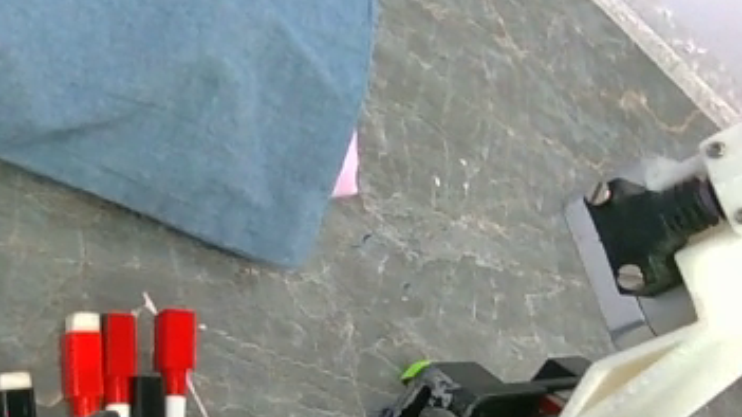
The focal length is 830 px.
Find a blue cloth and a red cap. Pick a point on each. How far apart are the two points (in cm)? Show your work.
Blue cloth: pixel (125, 3), depth ≈ 29.3 cm
Red cap: pixel (176, 324), depth ≈ 32.1 cm
Offset in the image plane ≈ 11.5 cm
Depth offset = 32.1 - 29.3 = 2.8 cm
Total distance = √(offset in the image plane² + depth offset²) = √(11.5² + 2.8²) = 11.8 cm
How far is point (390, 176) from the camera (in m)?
0.421
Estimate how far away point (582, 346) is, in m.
0.476
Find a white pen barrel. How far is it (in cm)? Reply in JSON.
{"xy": [176, 409], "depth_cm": 31.5}
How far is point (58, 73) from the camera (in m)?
0.273
